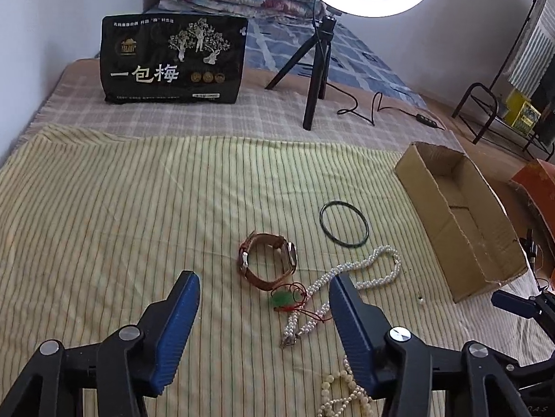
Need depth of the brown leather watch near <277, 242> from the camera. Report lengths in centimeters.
Estimated at 29.5 cm.
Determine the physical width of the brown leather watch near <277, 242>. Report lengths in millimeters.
Roughly 58 mm.
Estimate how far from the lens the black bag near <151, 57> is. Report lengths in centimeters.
That's 37.7 cm.
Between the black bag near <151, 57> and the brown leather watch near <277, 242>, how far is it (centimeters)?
About 33.9 cm, straight-line.
